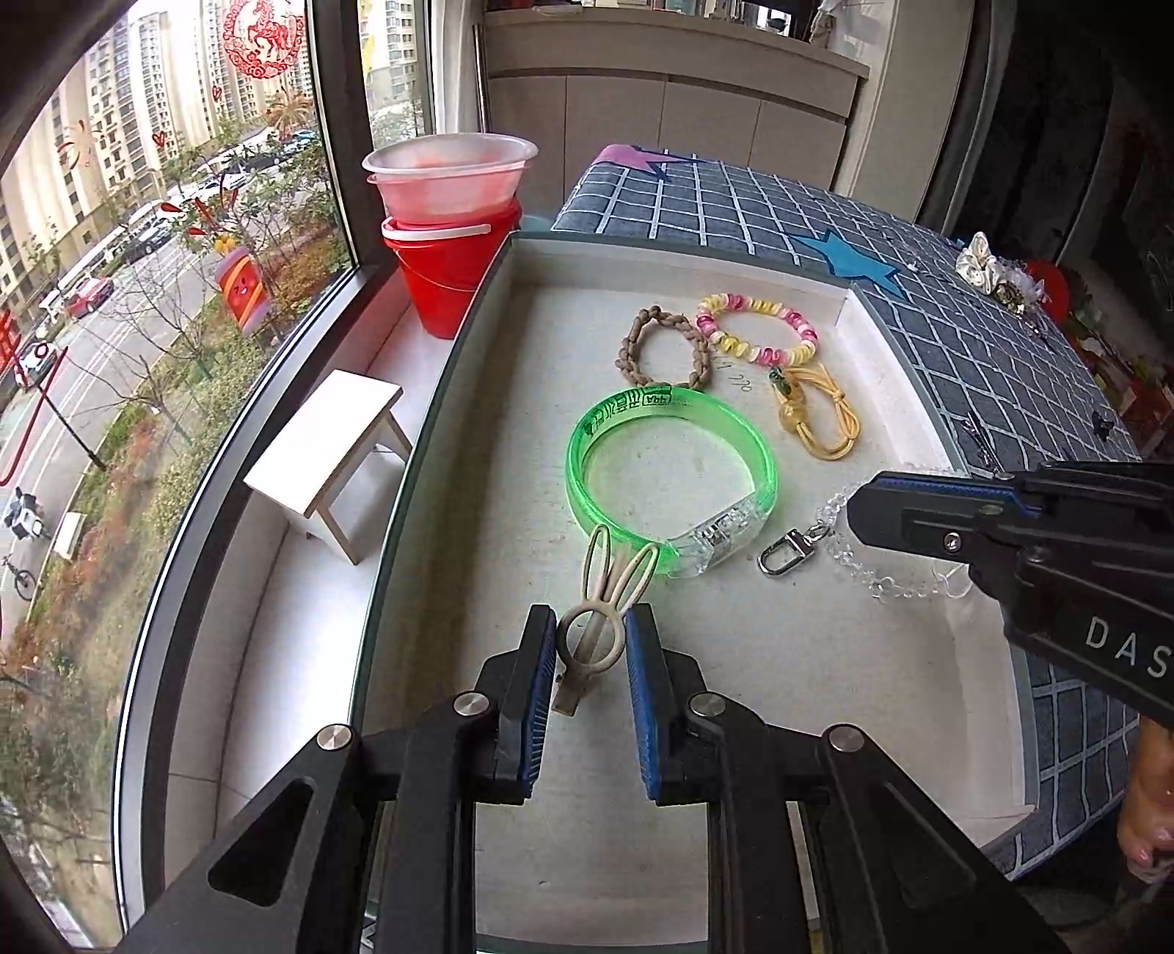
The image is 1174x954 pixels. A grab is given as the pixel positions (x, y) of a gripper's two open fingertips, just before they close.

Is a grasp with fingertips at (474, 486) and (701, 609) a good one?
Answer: No

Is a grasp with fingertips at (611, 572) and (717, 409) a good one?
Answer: Yes

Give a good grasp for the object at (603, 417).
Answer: [[558, 443], [784, 518]]

